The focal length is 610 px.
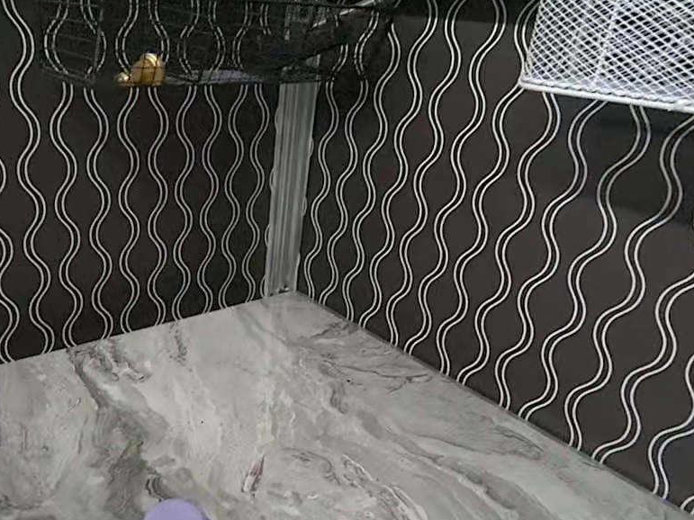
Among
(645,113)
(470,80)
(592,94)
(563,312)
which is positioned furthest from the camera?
(470,80)

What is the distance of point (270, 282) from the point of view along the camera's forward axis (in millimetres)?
947

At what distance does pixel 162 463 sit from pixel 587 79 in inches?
17.18

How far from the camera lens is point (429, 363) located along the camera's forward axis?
0.795 m

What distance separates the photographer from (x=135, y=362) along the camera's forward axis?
0.645 m

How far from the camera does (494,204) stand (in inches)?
28.47

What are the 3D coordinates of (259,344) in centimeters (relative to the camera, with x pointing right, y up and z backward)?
(-11.1, -9.8, -73.3)

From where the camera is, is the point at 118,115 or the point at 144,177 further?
the point at 144,177

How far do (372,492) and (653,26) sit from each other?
376 millimetres

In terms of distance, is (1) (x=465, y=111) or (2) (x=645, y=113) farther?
(1) (x=465, y=111)

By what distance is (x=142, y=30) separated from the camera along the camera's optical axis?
0.698 m

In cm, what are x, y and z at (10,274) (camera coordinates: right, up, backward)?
(-39.2, -1.4, -64.5)

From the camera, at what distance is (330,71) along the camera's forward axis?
2.636 ft

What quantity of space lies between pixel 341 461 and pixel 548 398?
0.861ft

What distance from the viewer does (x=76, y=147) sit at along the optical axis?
26.35 inches

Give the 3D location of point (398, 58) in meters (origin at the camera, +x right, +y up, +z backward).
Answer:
(0.052, 0.224, -0.796)

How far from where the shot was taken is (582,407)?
66.9 centimetres

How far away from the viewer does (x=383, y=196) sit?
830mm

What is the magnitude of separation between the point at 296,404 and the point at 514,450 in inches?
8.51

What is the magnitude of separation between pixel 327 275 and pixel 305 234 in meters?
0.073

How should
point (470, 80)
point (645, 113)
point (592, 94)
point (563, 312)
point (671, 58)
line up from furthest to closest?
point (470, 80) > point (563, 312) > point (645, 113) > point (592, 94) > point (671, 58)

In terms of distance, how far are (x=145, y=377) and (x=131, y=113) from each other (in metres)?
0.299
